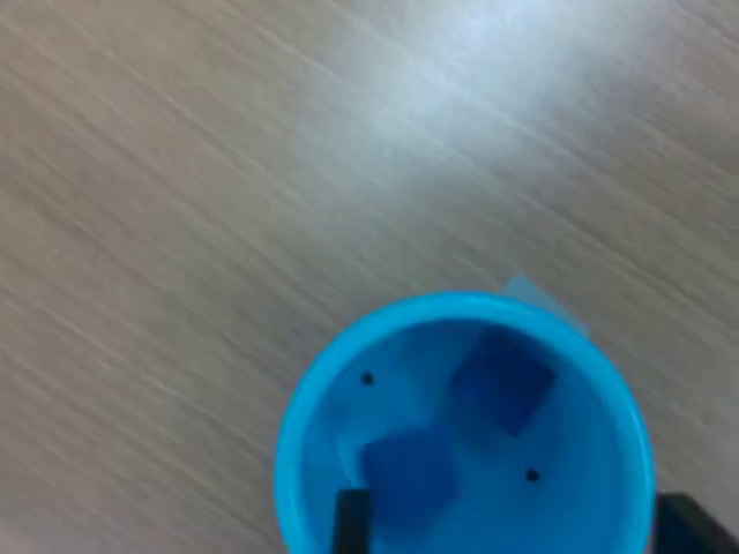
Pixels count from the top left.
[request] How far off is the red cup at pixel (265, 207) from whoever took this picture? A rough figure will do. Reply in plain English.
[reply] I can't answer that: there isn't a red cup in the photo.
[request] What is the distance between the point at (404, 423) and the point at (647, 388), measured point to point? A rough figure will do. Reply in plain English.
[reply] roughly 0.09m
